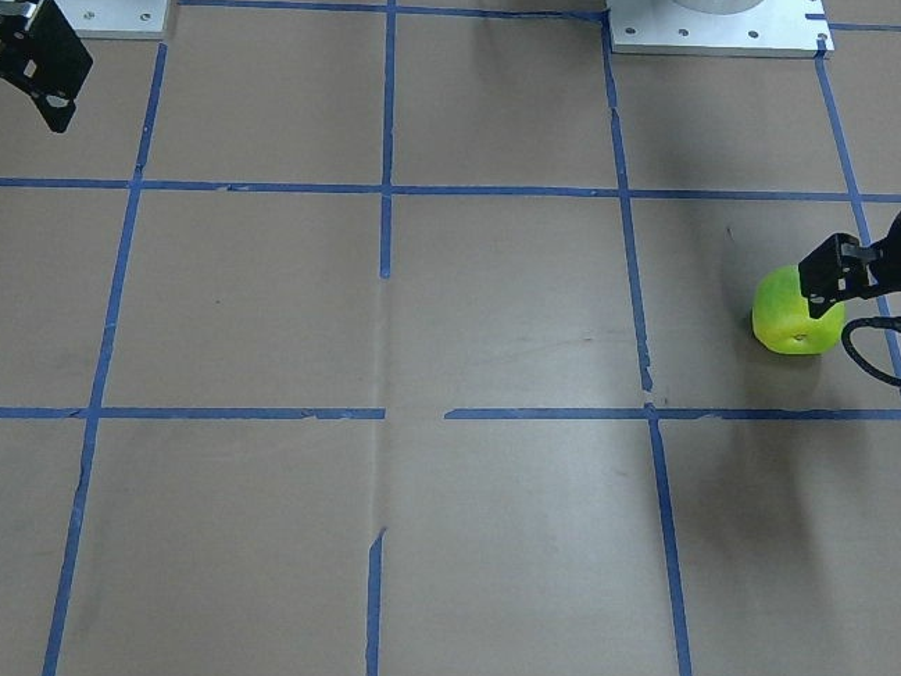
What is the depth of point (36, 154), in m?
0.971
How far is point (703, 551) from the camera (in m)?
0.803
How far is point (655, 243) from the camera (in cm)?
95.1
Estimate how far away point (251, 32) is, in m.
1.062
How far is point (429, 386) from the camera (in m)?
0.865
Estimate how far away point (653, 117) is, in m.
1.036
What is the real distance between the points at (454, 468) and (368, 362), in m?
0.124
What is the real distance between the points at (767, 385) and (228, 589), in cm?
50.0
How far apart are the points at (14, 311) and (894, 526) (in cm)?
80.2
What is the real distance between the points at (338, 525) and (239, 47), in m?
0.536
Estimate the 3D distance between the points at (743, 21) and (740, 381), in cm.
43.7
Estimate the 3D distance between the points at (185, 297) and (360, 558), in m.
0.295
